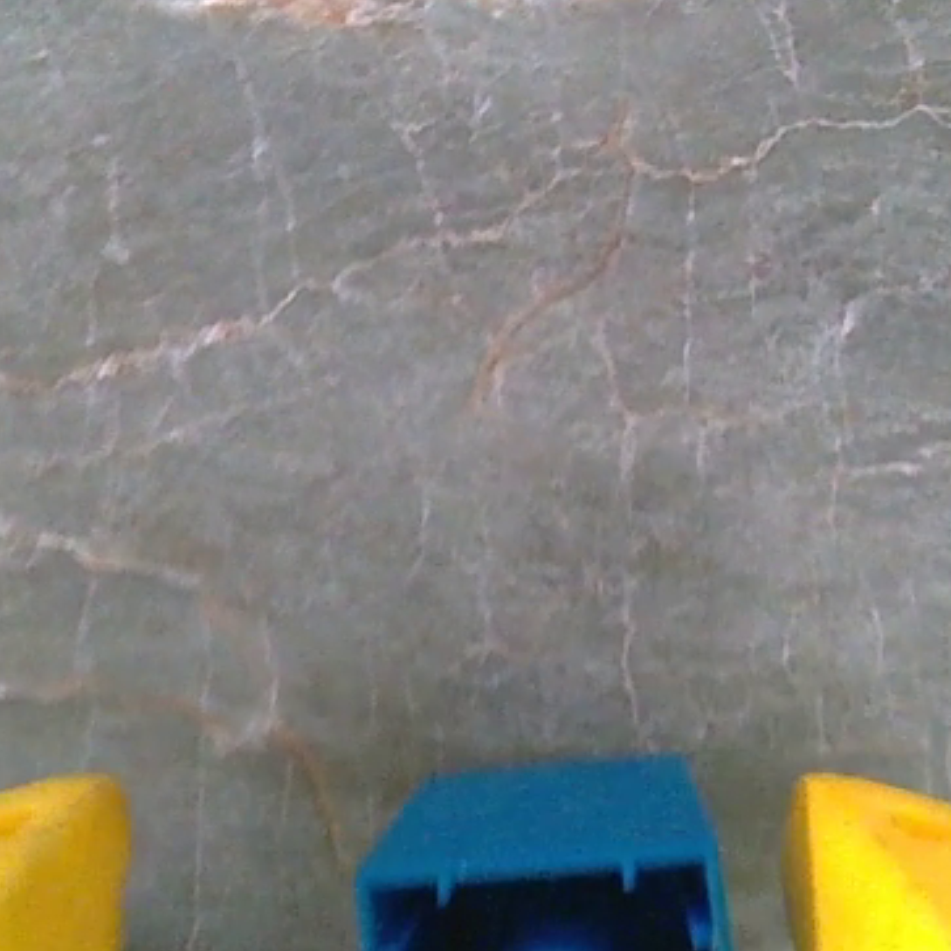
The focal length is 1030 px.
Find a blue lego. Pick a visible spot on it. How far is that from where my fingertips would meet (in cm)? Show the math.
Where the fingertips would meet: pixel (460, 824), depth ≈ 9.3 cm
Blue lego: pixel (540, 905), depth ≈ 9.6 cm
Ahead = object depth - fingertip depth = 9.6 - 9.3 = 0.3 cm
Right of the fingertips ≈ 0.8 cm
Down from the fingertips ≈ 0.9 cm
Straight-line distance = √(ahead² + right² + down²) = √(0.3² + 0.8² + 0.9²) = 1.2 cm
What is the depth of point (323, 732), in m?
0.134
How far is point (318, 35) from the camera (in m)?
0.143
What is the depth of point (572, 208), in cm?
13.6
